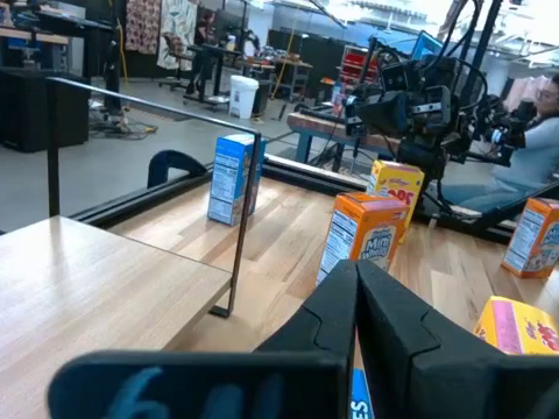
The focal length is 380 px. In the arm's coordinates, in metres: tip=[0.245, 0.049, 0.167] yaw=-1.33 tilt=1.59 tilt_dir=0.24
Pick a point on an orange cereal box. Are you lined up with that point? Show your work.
Orange cereal box: pixel (367, 221)
Where the gripper would land if it went straight down: below the picture
Offset right in the picture ≈ 0.049 m
Offset up in the picture ≈ 0.274 m
Picture right, in the arm's axes = (cos(yaw), sin(yaw)) = (cos(-1.33), sin(-1.33)) = (0.238, -0.971)
Picture up, in the arm's axes = (-sin(yaw), cos(yaw)) = (0.971, 0.238)
Move = offset right · picture right + offset up · picture up = 0.049 · (0.238, -0.971) + 0.274 · (0.971, 0.238) = (0.278, 0.018) m
Target = tip + move = (0.245, 0.049) + (0.278, 0.018) = (0.523, 0.067) m
Length of the move = √(0.278² + 0.018²) = 0.279 m
Lined up (within 0.02 m)? 0.279 ≥ 0.02, so no
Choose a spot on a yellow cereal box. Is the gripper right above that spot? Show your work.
Yellow cereal box: pixel (515, 326)
Where the gripper would land if it went straight down: below the picture
Offset right in the picture ≈ 0.117 m
Offset up in the picture ≈ 0.093 m
Picture right, in the arm's axes = (cos(yaw), sin(yaw)) = (cos(-1.33), sin(-1.33)) = (0.238, -0.971)
Picture up, in the arm's axes = (-sin(yaw), cos(yaw)) = (0.971, 0.238)
Move = offset right · picture right + offset up · picture up = 0.117 · (0.238, -0.971) + 0.093 · (0.971, 0.238) = (0.118, -0.091) m
Target = tip + move = (0.245, 0.049) + (0.118, -0.091) = (0.363, -0.042) m
Length of the move = √(0.118² + (-0.091)²) = 0.149 m
Lined up (within 0.02 m)? 0.149 ≥ 0.02, so no
